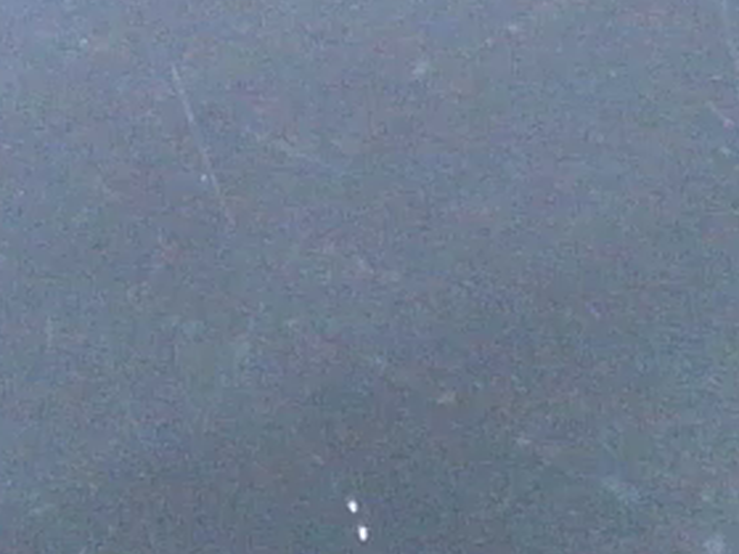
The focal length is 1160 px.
depth from camera for the bare black table seen at (35, 186) 276 millimeters
Guess how far the spot at (199, 194) is from the lens. 265 millimeters
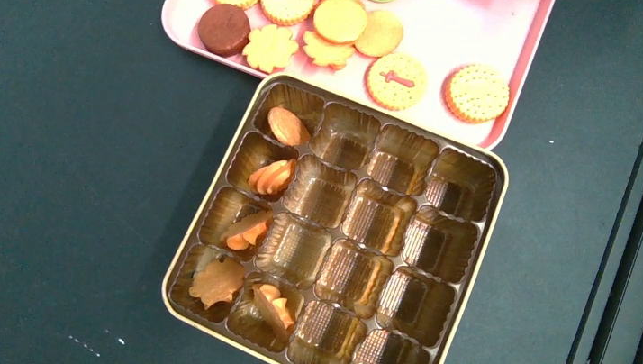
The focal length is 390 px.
depth from camera for the spot at (539, 111) 322 millimeters
Guess how far the spot at (124, 81) is from the lens. 337 millimeters
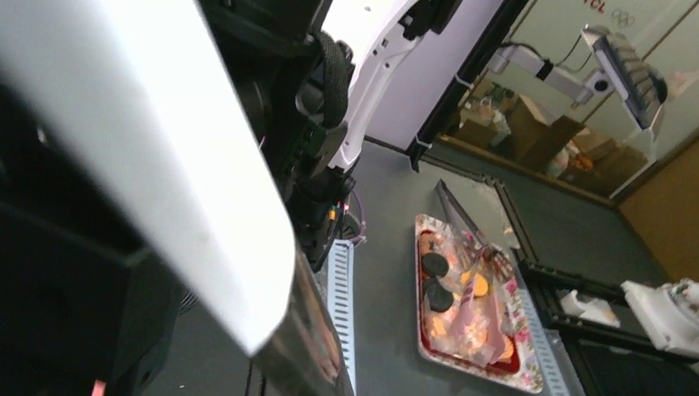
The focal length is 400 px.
depth from camera for the floral tray seen at (525, 351) 608 millimeters
Guess how far the spot at (570, 167) is from the lens. 3291 millimeters
